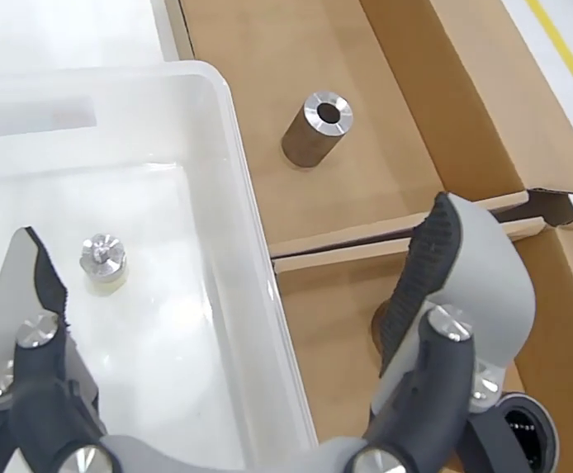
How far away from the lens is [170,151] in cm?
27.8

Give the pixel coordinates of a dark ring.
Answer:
(524, 432)

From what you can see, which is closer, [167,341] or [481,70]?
[167,341]

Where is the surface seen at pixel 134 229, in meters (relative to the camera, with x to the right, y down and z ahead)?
(-0.107, -0.004, 0.269)

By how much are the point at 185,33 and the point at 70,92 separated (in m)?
0.098

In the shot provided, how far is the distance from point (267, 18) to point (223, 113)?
209 mm

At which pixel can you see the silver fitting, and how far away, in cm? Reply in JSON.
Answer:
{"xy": [102, 258], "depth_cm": 21.0}

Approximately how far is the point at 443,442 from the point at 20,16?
0.390 meters

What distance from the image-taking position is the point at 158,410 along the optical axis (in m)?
0.244

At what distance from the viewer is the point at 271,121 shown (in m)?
0.327

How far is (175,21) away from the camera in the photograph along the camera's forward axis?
0.279 m

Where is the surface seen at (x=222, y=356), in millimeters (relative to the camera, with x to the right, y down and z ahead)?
(-44, 79, 263)

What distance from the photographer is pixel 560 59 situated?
1604 mm

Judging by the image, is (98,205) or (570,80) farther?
(570,80)

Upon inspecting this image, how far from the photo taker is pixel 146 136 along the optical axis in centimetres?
25.4

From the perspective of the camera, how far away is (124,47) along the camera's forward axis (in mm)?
310

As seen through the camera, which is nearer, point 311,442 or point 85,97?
point 311,442

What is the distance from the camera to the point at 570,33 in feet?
5.610

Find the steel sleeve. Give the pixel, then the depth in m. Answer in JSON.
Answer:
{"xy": [319, 129], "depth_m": 0.277}

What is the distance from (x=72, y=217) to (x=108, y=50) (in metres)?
0.147
